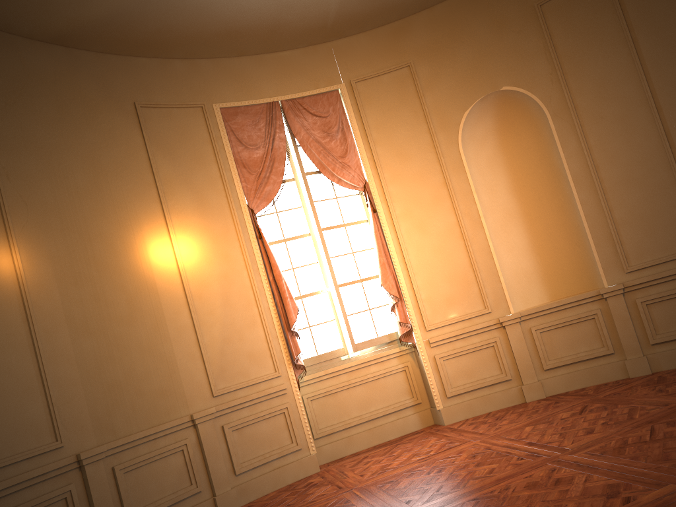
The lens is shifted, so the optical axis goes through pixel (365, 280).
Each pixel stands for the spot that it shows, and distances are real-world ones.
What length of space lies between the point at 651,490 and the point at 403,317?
340 cm

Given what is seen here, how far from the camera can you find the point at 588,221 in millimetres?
5733

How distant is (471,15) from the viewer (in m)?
6.13

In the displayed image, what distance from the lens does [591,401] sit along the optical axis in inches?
201

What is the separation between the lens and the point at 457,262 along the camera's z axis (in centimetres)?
612

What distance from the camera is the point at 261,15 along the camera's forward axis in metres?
5.51

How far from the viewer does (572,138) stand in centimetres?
576

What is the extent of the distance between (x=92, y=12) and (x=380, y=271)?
3415 mm

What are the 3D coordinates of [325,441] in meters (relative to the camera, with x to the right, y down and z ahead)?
(-0.40, 1.63, 5.90)

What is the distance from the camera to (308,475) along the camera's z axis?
5481mm

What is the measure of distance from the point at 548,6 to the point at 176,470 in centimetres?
551

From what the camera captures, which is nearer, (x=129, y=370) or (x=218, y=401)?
(x=129, y=370)

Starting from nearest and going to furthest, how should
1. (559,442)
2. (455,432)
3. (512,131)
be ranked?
(559,442) → (455,432) → (512,131)

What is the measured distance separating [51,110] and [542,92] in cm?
451

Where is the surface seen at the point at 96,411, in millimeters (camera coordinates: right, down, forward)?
(-2023, 986, 4403)

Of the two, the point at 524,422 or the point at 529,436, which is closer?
the point at 529,436

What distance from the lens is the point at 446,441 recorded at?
520cm

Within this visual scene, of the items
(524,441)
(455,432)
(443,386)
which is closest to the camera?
(524,441)

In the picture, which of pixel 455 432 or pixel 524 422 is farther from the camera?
pixel 455 432

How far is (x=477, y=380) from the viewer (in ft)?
19.7

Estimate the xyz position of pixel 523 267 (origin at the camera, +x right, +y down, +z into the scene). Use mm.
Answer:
(1715, -146, 6349)

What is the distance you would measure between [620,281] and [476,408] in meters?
1.88

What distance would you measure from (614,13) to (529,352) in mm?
3318
